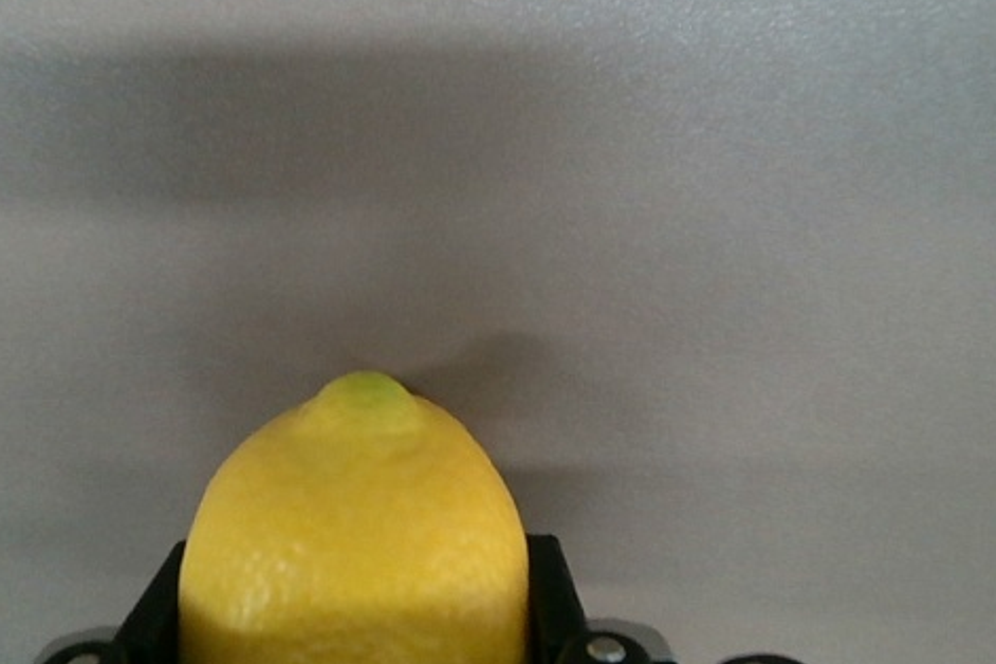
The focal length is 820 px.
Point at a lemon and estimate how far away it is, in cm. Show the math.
Position in the image: (356, 567)
Edge pixels: (180, 576), (525, 576)
Size in pixels = 525 − 180 = 345 px
Actual size ≈ 5.6 cm
Depth = focal length × actual size ÷ size in pixels = 820 × 5.6 ÷ 345 = 13.3 cm
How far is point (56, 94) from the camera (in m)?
0.160
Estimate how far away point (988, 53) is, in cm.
14.0
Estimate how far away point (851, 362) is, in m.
0.158
